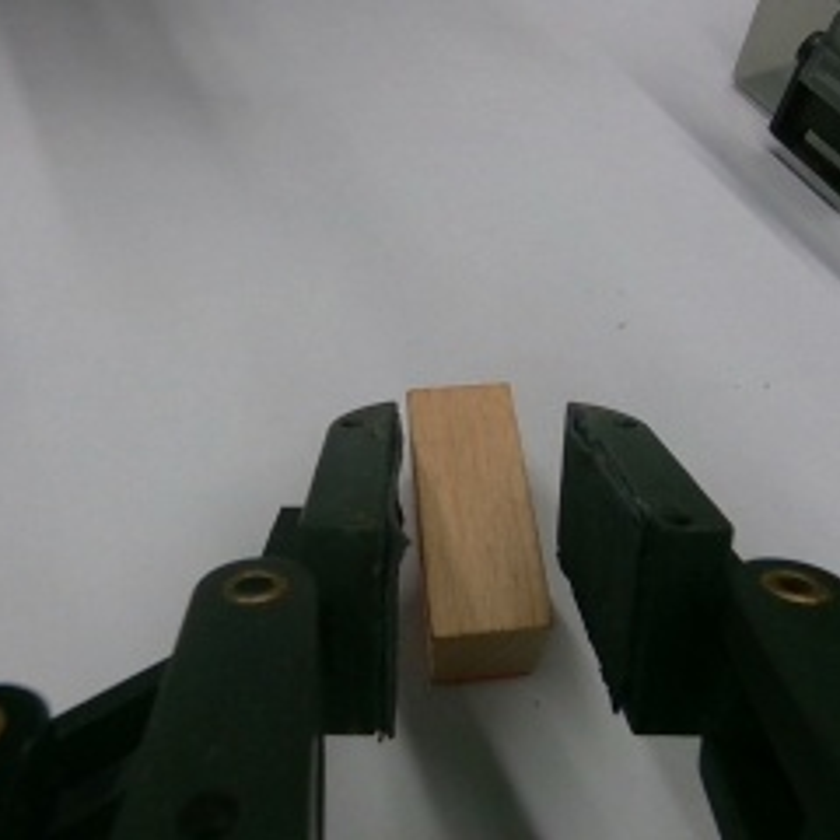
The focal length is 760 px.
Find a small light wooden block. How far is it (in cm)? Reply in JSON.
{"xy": [488, 621], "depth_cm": 8.3}
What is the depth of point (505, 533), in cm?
8.7
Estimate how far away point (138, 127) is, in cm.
17.8
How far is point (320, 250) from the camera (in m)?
0.157
